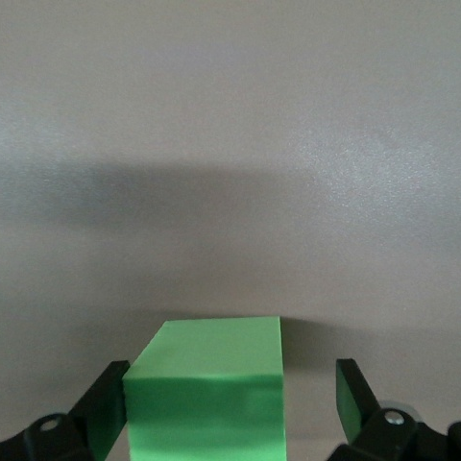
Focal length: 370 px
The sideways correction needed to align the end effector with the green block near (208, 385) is 0.007 m left.
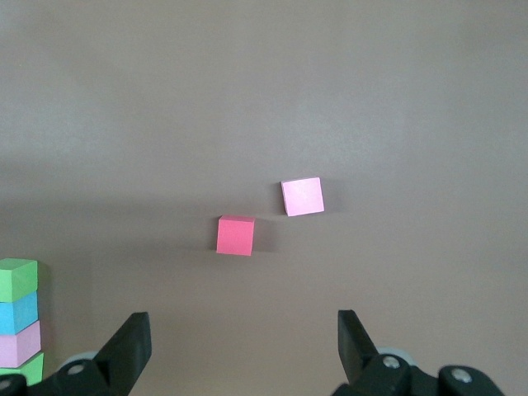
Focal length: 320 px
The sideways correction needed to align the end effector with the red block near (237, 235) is 0.035 m left.
